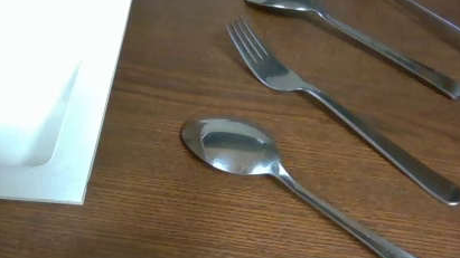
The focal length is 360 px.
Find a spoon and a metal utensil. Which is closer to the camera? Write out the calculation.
Spoon: at (228, 142), depth ~ 23.1 cm
Metal utensil: at (275, 75), depth ~ 26.9 cm
Compare the depths: 23.1 < 26.9
Answer: spoon
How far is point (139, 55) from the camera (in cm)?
27.0
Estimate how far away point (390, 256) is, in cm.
20.3
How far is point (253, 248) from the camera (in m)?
0.20
